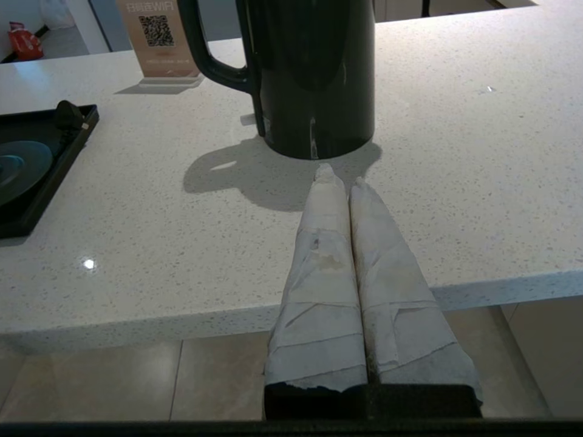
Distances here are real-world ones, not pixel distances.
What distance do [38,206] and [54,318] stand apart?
149 mm

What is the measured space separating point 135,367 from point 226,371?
28.1cm

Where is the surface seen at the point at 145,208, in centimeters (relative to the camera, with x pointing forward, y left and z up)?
(41.5, 15.1, 1.0)

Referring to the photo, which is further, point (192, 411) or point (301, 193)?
point (192, 411)

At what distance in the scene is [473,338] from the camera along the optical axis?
3.582ft

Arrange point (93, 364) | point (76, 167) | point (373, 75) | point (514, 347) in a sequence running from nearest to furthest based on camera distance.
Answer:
point (373, 75), point (76, 167), point (514, 347), point (93, 364)

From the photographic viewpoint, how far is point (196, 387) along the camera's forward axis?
3.730ft

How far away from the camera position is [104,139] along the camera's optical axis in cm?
52.6

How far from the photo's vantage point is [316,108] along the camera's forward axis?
40.1 cm

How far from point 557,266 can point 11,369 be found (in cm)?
145.6

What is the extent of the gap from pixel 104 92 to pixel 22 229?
0.313 m

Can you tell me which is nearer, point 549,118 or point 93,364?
point 549,118

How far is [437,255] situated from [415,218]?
48 mm

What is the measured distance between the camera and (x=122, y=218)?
0.407m

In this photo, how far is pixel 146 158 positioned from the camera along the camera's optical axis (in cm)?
48.1

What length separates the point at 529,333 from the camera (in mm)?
981

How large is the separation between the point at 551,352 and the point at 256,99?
93.5 cm

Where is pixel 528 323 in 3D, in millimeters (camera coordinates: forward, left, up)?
(982, -620, -277)

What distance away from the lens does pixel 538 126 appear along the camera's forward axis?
1.460 feet

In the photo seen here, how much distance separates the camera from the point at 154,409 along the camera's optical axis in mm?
1102

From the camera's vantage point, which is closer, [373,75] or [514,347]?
[373,75]

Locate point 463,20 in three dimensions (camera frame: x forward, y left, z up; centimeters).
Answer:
(68.4, -31.0, 35.6)

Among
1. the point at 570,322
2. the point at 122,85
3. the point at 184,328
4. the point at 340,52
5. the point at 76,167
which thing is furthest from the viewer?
the point at 570,322
